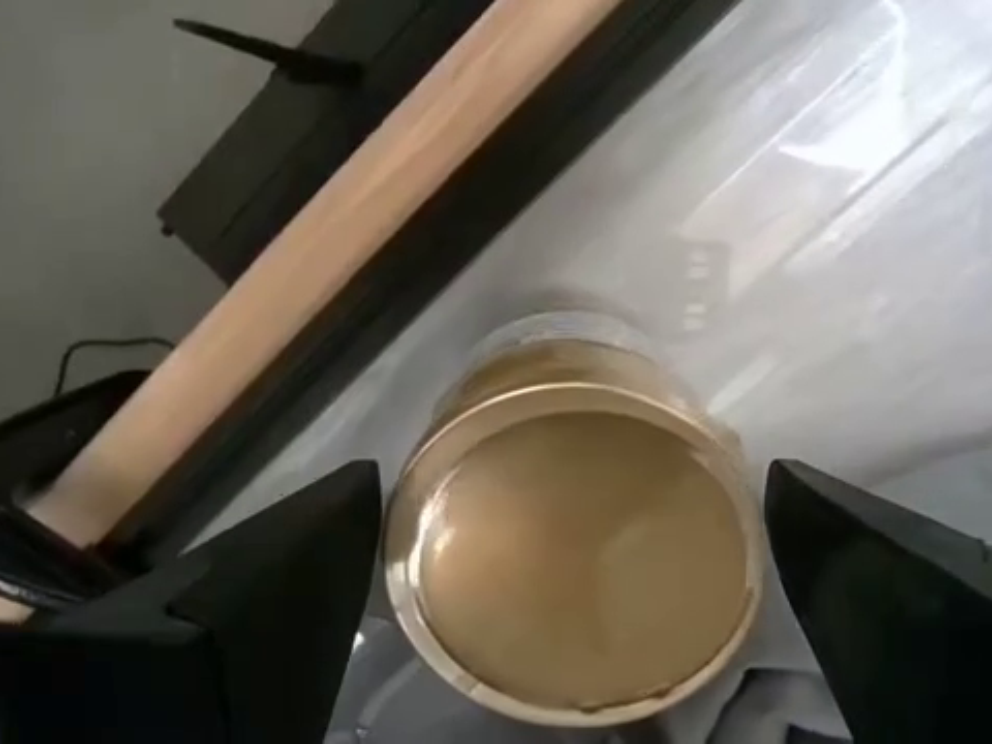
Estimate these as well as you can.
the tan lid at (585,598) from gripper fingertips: 1.6 centimeters
